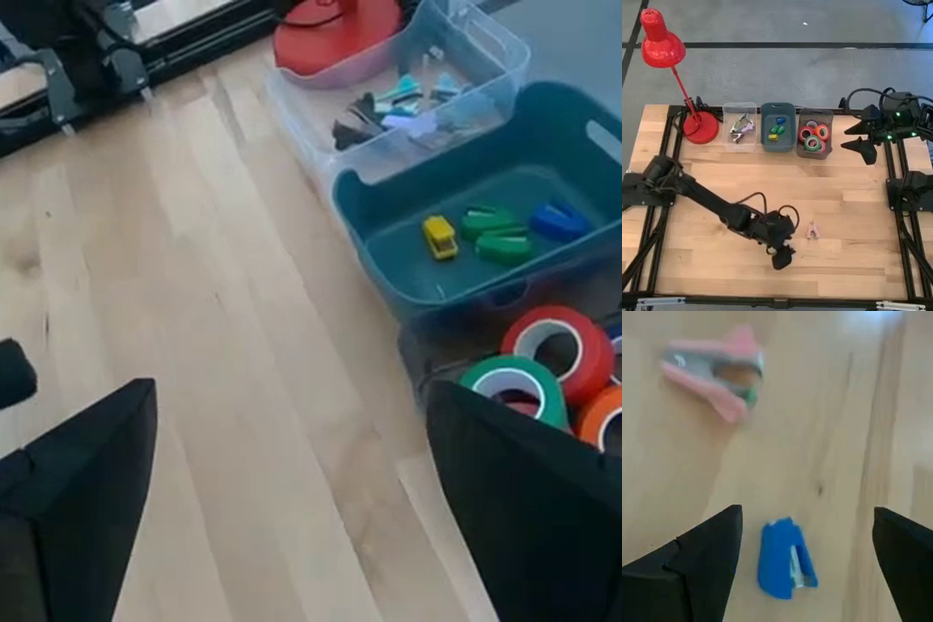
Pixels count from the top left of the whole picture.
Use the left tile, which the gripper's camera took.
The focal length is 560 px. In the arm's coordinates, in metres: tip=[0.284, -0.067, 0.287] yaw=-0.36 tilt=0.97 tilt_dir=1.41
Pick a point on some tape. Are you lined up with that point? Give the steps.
Tape: at (576, 370)
Where the gripper would land if lowered vertically: (394, 590)
Error right in the picture ≈ 0.129 m
Error up in the picture ≈ 0.113 m
Picture right, in the arm's axes = (cos(yaw), sin(yaw)) = (cos(-0.36), sin(-0.36)) = (0.936, -0.352)
Picture up, in the arm's axes = (-sin(yaw), cos(yaw)) = (0.352, 0.936)
Move = error right · picture right + error up · picture up = 0.129 · (0.936, -0.352) + 0.113 · (0.352, 0.936) = (0.161, 0.060) m
New position = tip + move = (0.284, -0.067) + (0.161, 0.060) = (0.445, -0.007) m
Length of the move = √(0.161² + 0.060²) = 0.172 m
Lined up (within 0.02 m)? 0.172 ≥ 0.02, so no
